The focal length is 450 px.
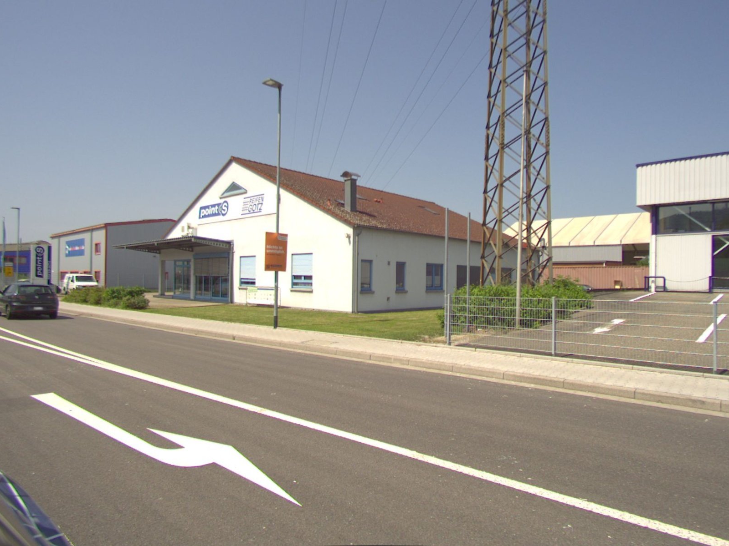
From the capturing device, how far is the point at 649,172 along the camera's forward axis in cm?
2292

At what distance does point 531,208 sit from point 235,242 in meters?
16.9

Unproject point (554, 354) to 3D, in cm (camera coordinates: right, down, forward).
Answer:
(391, 163, 925)

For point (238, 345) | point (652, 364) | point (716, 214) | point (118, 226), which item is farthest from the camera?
point (118, 226)

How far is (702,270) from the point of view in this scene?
2176 centimetres

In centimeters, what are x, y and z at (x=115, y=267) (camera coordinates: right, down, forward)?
(-2804, -61, 5199)

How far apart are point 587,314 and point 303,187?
1679 centimetres

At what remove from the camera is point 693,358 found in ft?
27.9

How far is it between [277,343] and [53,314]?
1136 centimetres

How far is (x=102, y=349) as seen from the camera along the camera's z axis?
423 inches

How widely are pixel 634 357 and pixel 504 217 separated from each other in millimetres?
10533

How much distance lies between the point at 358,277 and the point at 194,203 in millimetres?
15832

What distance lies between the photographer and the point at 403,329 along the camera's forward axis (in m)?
14.8

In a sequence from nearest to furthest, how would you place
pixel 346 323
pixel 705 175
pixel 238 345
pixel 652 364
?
1. pixel 652 364
2. pixel 238 345
3. pixel 346 323
4. pixel 705 175

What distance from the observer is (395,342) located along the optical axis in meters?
11.1

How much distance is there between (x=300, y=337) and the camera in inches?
495

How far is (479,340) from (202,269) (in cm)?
2352

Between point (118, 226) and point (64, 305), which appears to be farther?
point (118, 226)

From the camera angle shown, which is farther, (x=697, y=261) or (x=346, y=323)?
(x=697, y=261)

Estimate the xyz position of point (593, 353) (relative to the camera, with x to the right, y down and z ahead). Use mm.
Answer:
(4566, 1561, 8918)

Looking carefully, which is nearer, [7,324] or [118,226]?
[7,324]

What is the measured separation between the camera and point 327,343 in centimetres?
1139

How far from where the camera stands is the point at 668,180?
22.3m
